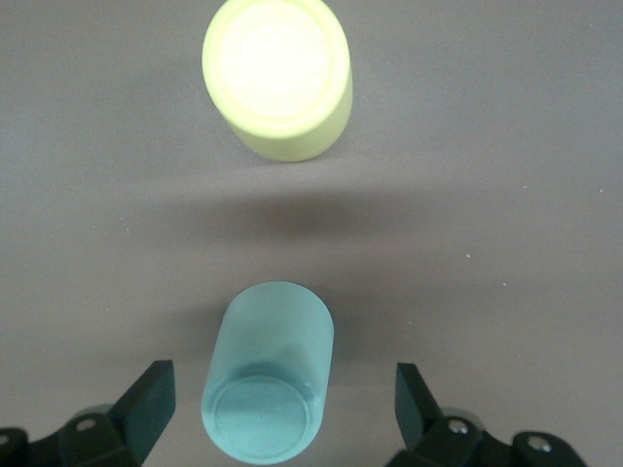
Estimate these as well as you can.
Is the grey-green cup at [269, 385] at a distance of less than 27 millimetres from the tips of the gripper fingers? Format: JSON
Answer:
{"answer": true}
